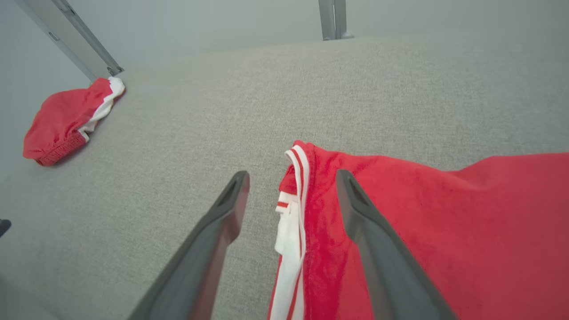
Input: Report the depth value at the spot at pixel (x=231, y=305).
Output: 165 millimetres
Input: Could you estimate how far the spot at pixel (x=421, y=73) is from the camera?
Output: 255 millimetres
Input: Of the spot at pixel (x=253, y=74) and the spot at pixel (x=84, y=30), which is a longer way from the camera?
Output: The spot at pixel (x=84, y=30)
